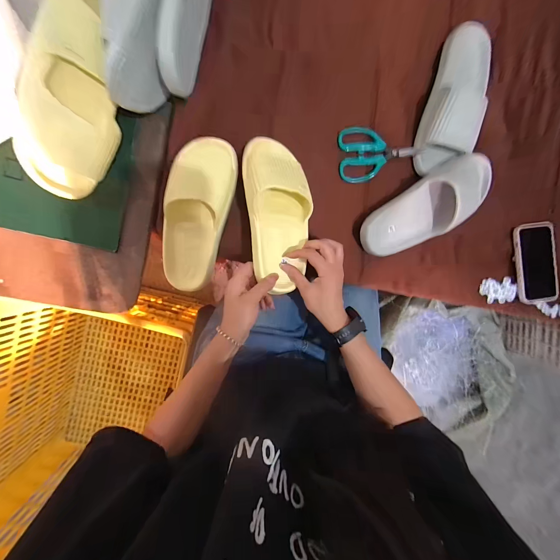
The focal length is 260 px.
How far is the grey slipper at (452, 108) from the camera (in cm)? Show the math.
Edge pixels: (471, 21), (424, 174)
Real size parallel to the image plane ≈ 28.0 cm
Apparent size = sqrt((471 - 424)^2 + (174 - 21)^2) = 160 px
Depth = focal length * real size / apparent size = 260 * 28.0 / 160 = 45.5 cm
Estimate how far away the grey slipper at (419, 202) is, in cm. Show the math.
Edge pixels: (366, 252), (490, 163)
Real size parallel to the image plane ≈ 26.8 cm
Apparent size = sqrt((490 - 366)^2 + (252 - 163)^2) = 153 px
Depth = focal length * real size / apparent size = 260 * 26.8 / 153 = 45.5 cm
